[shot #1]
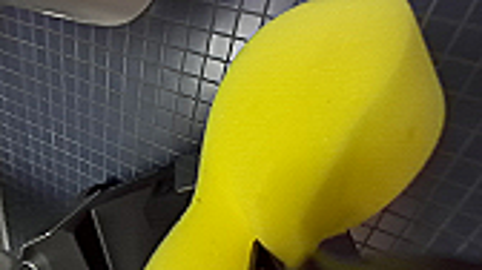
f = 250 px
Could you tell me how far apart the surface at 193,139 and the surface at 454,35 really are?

Approx. 21.1 inches.

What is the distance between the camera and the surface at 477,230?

Approx. 18.6 inches.

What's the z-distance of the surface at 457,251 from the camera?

Approx. 19.3 inches.

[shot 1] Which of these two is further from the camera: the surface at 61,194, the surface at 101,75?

The surface at 61,194.

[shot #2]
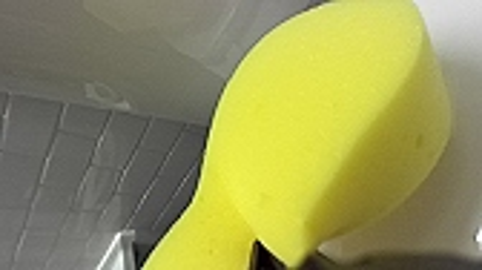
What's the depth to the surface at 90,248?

Approx. 28.0 inches.

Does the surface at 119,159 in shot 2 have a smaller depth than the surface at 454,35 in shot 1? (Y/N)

N.

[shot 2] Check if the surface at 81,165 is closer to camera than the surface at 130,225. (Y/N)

Y.

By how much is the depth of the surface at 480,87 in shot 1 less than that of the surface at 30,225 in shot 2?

7.0 inches.

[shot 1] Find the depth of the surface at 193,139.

Approx. 25.0 inches.

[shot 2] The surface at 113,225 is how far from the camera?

Approx. 27.1 inches.

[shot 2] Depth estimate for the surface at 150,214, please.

Approx. 27.9 inches.

